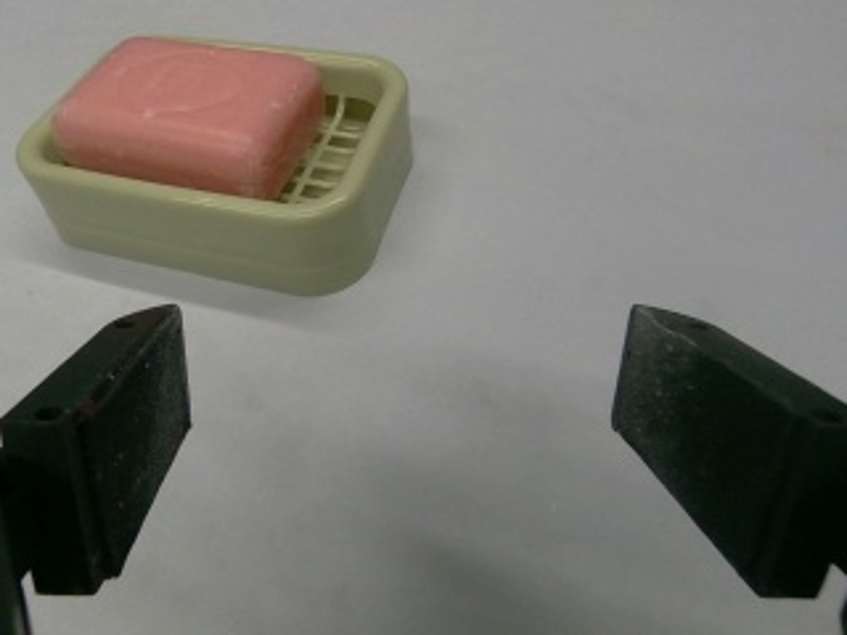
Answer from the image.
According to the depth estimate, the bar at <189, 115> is 174 mm from the camera.
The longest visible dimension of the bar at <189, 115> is 80 mm.
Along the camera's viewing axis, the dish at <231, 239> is 174 mm out.
